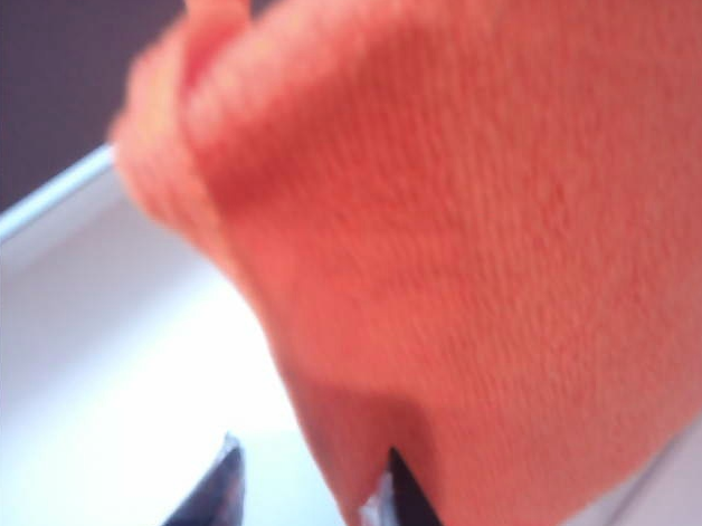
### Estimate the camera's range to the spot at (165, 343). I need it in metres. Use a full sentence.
The range from the camera to the spot at (165, 343) is 0.290m.

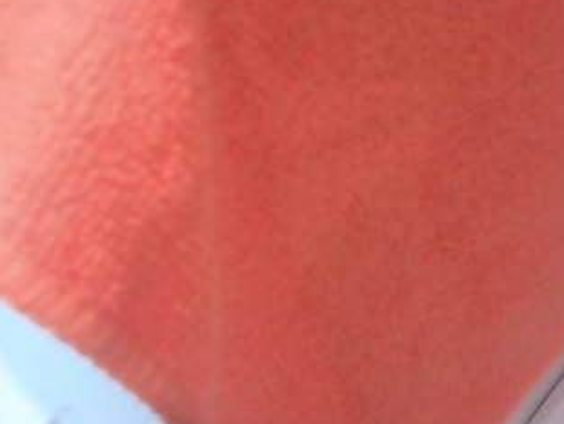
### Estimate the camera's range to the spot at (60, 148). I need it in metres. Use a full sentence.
The range from the camera to the spot at (60, 148) is 0.112m.

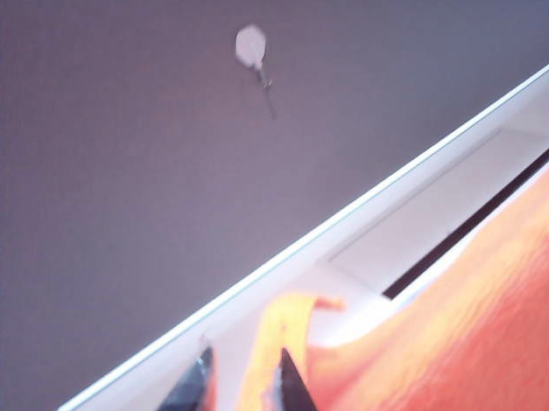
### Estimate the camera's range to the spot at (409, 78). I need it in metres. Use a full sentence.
The range from the camera to the spot at (409, 78) is 0.489m.

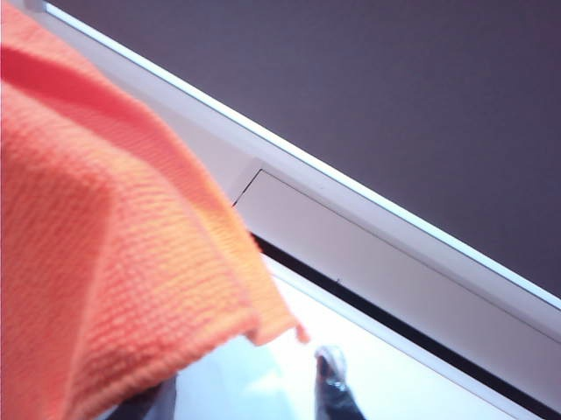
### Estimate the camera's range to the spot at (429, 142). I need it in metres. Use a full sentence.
The range from the camera to the spot at (429, 142) is 0.360m.

